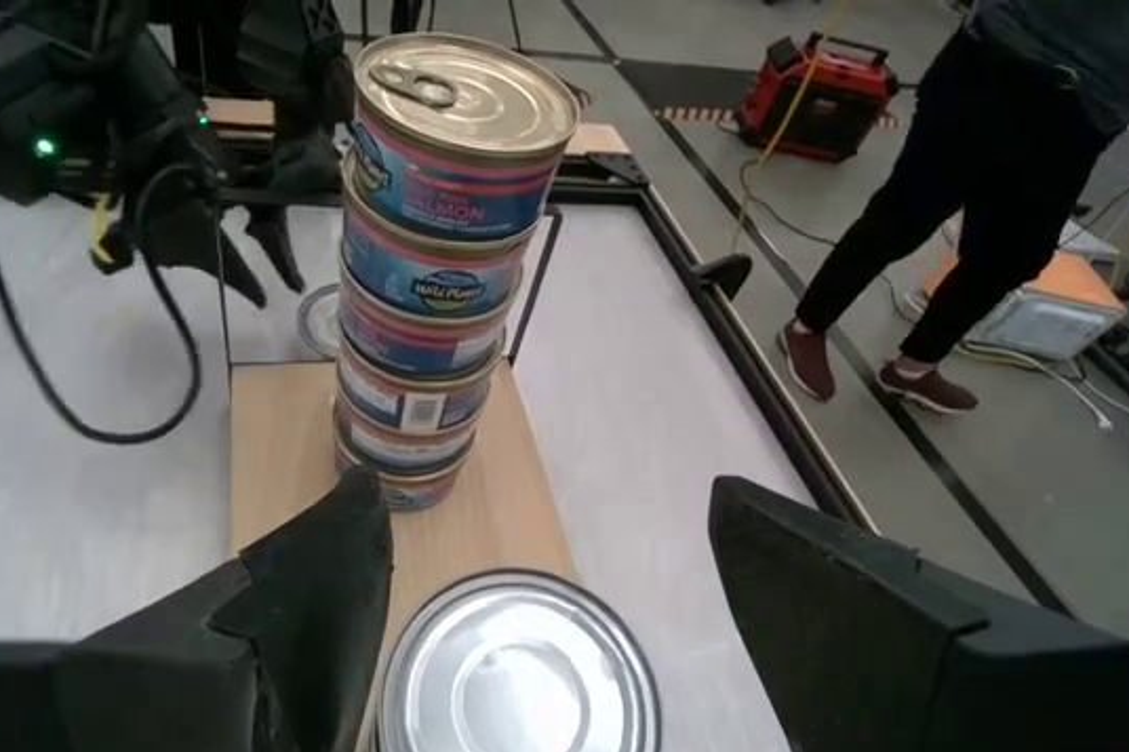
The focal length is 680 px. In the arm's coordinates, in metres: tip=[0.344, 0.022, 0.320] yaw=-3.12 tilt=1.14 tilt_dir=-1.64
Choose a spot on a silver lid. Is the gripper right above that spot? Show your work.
Silver lid: at (517, 681)
Going straight down, the gripper lands at: (447, 743)
Error right in the picture ≈ 0.020 m
Error up in the picture ≈ 0.019 m
Picture right, in the arm's axes = (cos(yaw), sin(yaw)) = (cos(-3.12), sin(-3.12)) = (-1.000, -0.022)
Picture up, in the arm's axes = (-sin(yaw), cos(yaw)) = (0.022, -1.000)
Move = error right × picture right + error up × picture up = 0.020 × (-1.000, -0.022) + 0.019 × (0.022, -1.000) = (-0.020, -0.019) m
Goal = tip + move = (0.344, 0.022) + (-0.020, -0.019) = (0.324, 0.003) m
Length of the move = √((-0.020)² + (-0.019)²) = 0.028 m
Lined up (within 0.02 m)? 0.028 ≥ 0.02, so no
